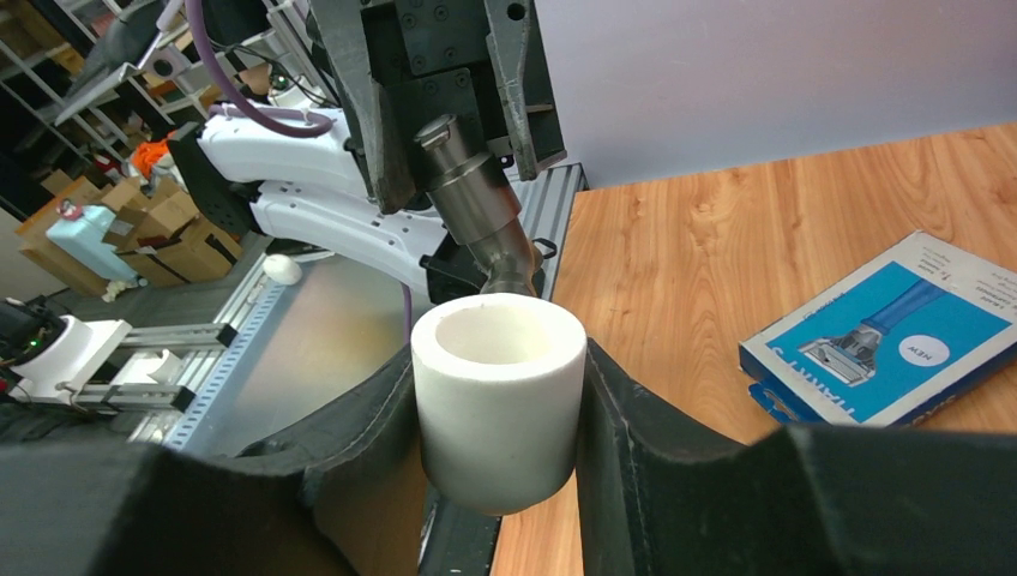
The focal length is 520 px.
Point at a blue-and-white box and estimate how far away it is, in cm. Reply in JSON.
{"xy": [902, 336], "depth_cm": 38.6}
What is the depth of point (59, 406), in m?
0.810
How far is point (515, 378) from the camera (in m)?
0.102
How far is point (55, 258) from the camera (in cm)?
288.8
